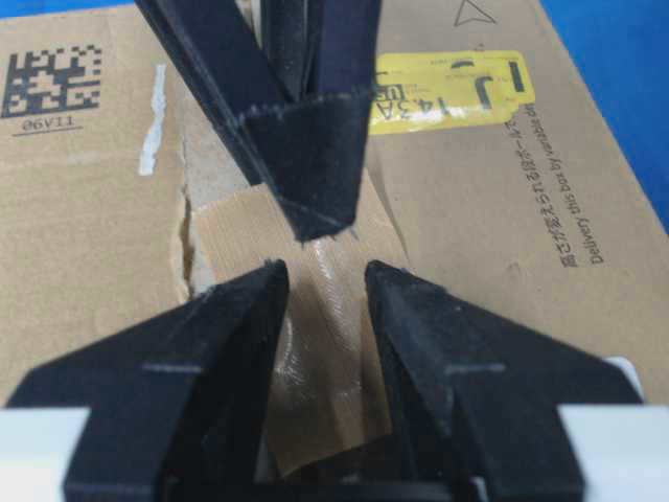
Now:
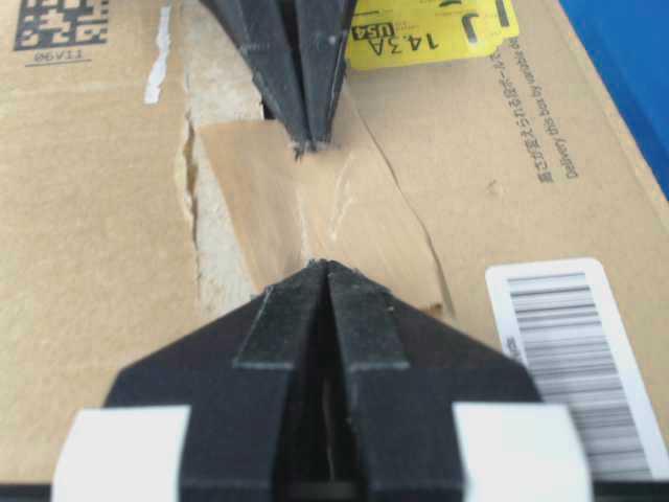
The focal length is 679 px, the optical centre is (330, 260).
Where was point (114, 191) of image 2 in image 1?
[104, 275]
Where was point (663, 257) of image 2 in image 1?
out of view
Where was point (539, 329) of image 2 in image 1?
hidden
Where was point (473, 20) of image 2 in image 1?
[486, 84]
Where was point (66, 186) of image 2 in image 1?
[52, 268]
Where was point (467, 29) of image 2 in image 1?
[481, 94]
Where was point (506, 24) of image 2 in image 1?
[521, 89]
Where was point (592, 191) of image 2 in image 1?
[619, 278]
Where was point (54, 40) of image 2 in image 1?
[44, 105]
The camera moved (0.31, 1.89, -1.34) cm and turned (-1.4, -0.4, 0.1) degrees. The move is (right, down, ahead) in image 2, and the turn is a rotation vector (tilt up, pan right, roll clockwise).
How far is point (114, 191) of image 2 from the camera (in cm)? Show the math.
Match in image 1: (104, 275)
Lens distortion: small
Corrected for the turn = (104, 275) rotated by (1.4, 0.4, -0.1) degrees = (109, 259)
Parallax in y = 259 - 191 = 68 px
Pixels from centre = 259 - 260 = -1 px
Depth = (focal length * move down - pixels from centre * move ahead) / parallax = (679 * 1.89 - (-1) * (-1.34)) / 68 = (1283.31 - 1.34) / 68 = 1281.97 / 68 = 18.9 cm
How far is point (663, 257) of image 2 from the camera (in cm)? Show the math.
Match in image 1: out of view, so can't triangulate
Estimated depth ≈ 17.3 cm
